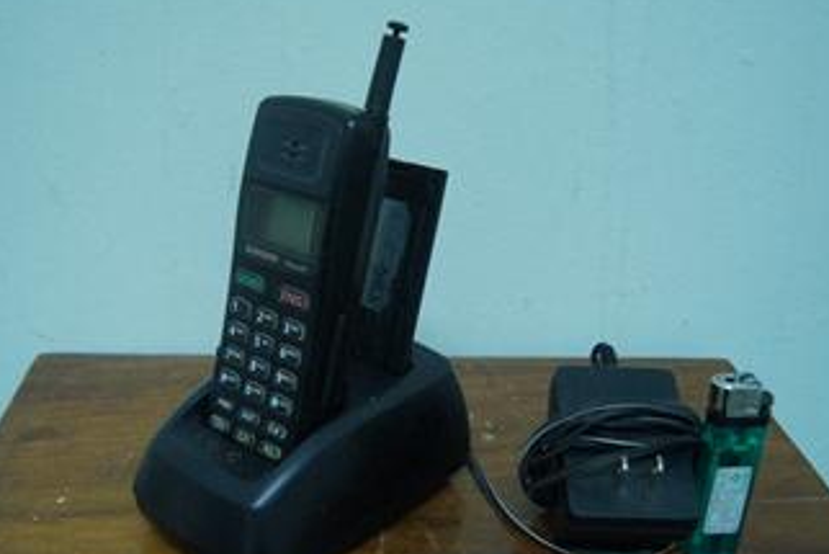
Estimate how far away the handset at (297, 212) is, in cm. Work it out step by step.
Opposite edges: (387, 25), (315, 427)
Real size ≈ 15.9 cm
Size in the image = √((387 − 315)² + (427 − 25)²) = 408 px
Focal length ≈ 960 px
Distance from the camera = focal length × real size ÷ size in the image = 960 × 15.9 ÷ 408 = 37.4 cm
